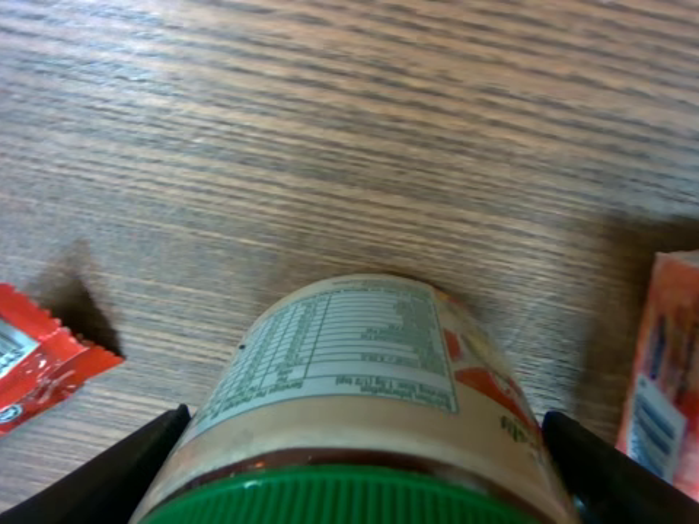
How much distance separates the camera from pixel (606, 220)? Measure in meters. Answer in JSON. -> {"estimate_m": 0.099}
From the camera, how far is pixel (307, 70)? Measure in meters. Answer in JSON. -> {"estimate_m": 0.095}
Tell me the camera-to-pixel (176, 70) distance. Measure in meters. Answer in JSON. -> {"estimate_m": 0.097}
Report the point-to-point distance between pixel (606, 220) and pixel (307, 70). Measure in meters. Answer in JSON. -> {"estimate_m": 0.070}
